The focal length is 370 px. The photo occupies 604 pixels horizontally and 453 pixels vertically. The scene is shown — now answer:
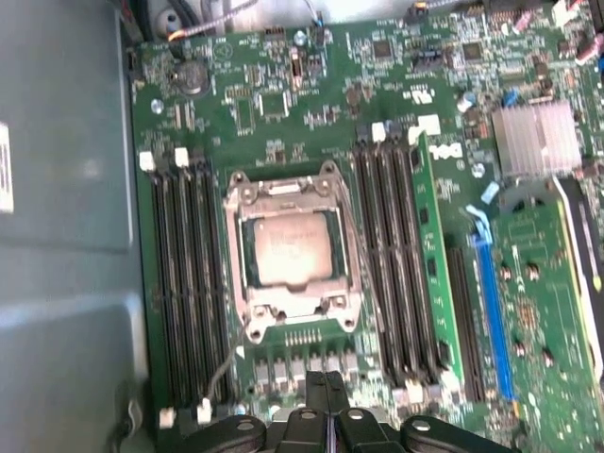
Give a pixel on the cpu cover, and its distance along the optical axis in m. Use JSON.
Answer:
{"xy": [283, 192], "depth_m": 0.222}

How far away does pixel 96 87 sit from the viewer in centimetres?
19.8

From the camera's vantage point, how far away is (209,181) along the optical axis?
0.224m

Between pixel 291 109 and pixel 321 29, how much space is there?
56 mm

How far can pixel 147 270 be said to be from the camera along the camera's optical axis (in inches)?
8.79

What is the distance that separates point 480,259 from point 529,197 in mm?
53

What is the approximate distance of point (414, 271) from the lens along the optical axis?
22.2 centimetres

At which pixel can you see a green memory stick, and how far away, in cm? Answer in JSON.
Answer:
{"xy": [427, 263], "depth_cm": 21.6}

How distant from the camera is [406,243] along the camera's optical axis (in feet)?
0.731

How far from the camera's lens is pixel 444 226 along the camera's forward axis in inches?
9.00

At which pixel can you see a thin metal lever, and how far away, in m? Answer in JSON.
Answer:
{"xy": [225, 366], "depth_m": 0.215}

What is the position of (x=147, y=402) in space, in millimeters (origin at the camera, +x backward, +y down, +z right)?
(-211, 98, -88)

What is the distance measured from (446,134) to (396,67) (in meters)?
0.054

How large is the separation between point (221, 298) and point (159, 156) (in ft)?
0.315

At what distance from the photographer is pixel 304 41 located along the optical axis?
0.238 metres

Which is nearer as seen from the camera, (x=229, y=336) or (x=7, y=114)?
(x=7, y=114)

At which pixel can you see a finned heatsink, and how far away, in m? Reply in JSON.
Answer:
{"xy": [537, 140], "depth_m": 0.222}

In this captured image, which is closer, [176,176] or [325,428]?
[325,428]

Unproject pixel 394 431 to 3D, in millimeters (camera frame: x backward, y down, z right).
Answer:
(-105, 57, 26)

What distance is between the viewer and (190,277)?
22.1 centimetres

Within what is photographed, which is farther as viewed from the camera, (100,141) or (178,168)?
(178,168)
